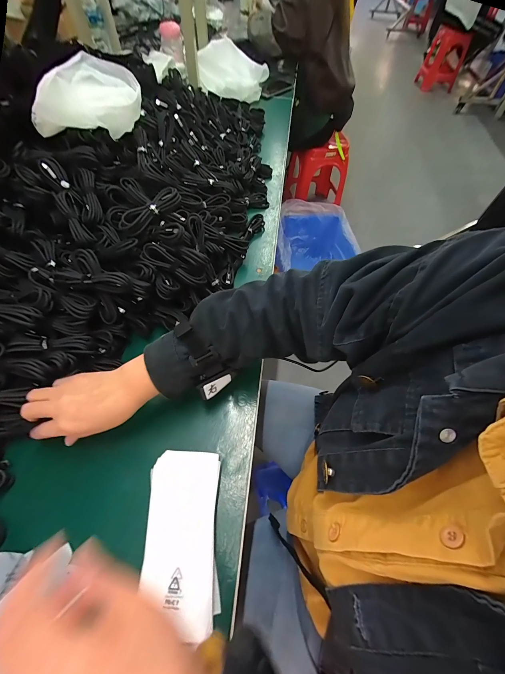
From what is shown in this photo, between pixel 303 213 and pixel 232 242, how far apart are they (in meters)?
1.087

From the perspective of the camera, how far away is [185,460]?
1.141 feet

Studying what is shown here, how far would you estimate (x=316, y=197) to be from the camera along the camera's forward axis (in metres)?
1.931

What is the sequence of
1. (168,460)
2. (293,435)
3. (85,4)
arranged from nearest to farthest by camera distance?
(168,460) → (293,435) → (85,4)

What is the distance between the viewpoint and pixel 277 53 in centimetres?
105.9

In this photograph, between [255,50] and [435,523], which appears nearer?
[435,523]

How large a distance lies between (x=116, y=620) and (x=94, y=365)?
315 millimetres

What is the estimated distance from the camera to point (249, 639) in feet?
0.736

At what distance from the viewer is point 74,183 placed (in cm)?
48.2

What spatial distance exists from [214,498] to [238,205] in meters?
0.550

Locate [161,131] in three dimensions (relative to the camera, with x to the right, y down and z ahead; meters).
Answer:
(-0.183, -0.416, 0.562)

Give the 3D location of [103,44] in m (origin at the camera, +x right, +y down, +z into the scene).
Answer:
(-0.473, -0.930, 0.894)

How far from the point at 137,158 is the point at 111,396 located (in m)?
0.457

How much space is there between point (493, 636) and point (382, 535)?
60mm

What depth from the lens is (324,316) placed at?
278 mm

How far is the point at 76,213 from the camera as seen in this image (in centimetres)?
44.6

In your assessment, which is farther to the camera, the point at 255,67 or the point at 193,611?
the point at 255,67

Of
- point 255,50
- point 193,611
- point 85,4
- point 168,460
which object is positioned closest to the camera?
point 193,611

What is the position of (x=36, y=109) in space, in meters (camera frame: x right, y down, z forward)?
(-0.357, -0.377, 0.466)

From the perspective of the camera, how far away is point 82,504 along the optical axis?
39.8cm

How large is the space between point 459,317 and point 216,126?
792mm

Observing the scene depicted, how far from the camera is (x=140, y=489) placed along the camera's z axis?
45.3cm

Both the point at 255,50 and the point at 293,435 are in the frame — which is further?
the point at 255,50
